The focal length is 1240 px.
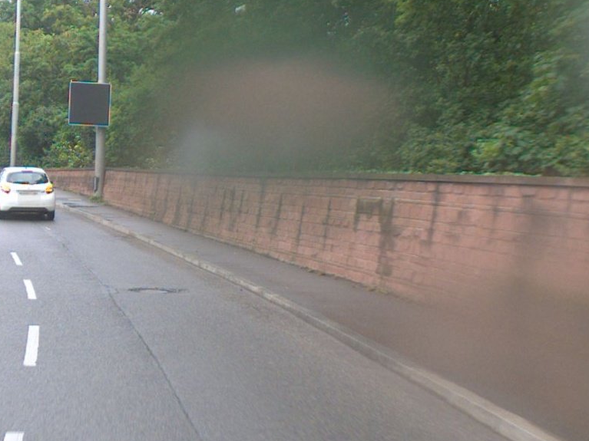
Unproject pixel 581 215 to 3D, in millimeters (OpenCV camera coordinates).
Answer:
(2828, -55, 12769)

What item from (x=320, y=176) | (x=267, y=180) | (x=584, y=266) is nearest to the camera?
(x=584, y=266)

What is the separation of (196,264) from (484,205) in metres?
9.44

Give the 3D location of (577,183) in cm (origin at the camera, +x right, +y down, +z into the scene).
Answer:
(321, -41, 1469)

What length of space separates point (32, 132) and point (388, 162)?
5315 centimetres

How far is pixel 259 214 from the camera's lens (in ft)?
83.8

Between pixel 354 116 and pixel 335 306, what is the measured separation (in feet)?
30.9

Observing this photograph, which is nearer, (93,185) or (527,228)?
(527,228)

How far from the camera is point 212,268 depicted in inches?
897

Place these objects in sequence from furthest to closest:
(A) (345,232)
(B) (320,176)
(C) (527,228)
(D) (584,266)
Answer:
1. (B) (320,176)
2. (A) (345,232)
3. (C) (527,228)
4. (D) (584,266)

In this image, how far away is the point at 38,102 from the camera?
78.3m

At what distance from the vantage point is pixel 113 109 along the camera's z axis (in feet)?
145

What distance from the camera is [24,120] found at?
73274 mm

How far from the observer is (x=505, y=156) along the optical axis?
55.4 feet

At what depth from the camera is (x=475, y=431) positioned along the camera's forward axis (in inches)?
358

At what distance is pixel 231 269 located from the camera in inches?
882

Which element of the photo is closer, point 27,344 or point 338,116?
point 27,344

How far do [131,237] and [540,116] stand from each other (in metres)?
16.5

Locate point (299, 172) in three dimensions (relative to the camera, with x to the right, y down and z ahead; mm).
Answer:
(97, -968, 26256)

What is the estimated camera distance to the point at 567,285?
12.7 meters

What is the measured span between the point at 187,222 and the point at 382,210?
13.6 metres

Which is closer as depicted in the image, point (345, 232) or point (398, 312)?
point (398, 312)

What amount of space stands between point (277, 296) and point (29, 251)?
980 cm
